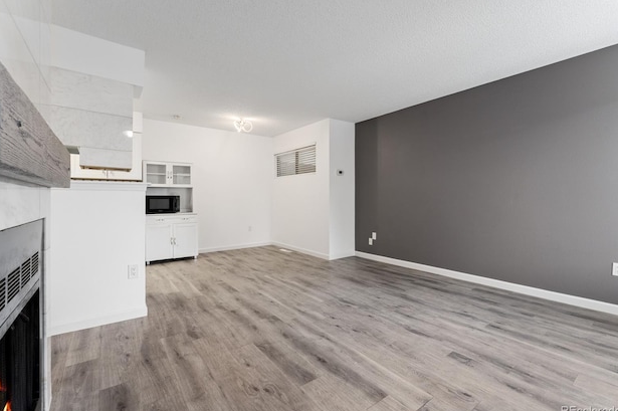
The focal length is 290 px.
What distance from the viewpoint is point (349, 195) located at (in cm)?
551

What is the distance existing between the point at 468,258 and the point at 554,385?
2281 millimetres

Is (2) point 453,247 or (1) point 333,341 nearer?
(1) point 333,341

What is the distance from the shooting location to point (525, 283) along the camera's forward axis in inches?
133

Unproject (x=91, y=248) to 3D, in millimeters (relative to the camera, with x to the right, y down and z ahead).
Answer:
(-1900, 377, 2481)

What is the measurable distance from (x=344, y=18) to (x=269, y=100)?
82.0 inches

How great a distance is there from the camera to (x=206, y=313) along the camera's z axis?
9.10 ft

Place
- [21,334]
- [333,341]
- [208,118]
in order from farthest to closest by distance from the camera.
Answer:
[208,118] → [333,341] → [21,334]

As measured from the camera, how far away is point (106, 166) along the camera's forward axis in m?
2.59

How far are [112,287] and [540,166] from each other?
4592 mm

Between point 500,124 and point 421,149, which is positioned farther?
point 421,149

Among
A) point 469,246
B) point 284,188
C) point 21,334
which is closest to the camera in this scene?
point 21,334

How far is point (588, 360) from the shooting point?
202 cm

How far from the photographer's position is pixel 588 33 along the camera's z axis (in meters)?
2.56

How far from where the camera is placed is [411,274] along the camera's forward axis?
420cm

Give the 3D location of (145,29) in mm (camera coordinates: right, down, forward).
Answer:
(-1391, -1492, 2410)

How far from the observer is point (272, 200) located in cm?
673

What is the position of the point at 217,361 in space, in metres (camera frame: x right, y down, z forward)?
(-0.63, 1.07, 1.97)

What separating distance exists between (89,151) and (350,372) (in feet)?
9.04

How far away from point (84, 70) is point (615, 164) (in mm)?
4959

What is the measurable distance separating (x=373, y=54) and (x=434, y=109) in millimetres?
1825

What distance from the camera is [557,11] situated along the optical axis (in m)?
2.25

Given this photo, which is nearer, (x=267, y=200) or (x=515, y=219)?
(x=515, y=219)
